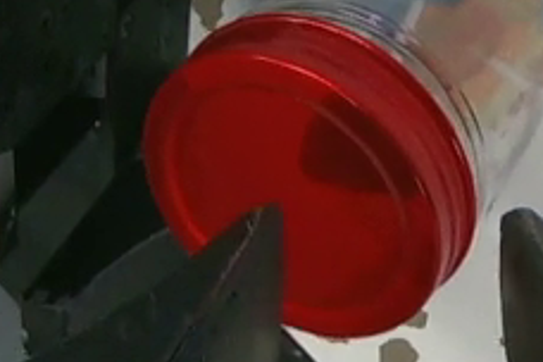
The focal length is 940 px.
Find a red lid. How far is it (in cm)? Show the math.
Position in the image: (291, 110)
Edge pixels: (179, 67), (451, 273)
Apparent span = √((451 - 179)² + (273 - 67)²) = 341 px
Actual span ≈ 5.9 cm
Distance from the camera = focal length · actual span / apparent span = 940 · 5.9 / 341 = 16.3 cm
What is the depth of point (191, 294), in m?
0.103
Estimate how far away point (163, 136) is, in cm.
17.2
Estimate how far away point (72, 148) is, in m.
0.214
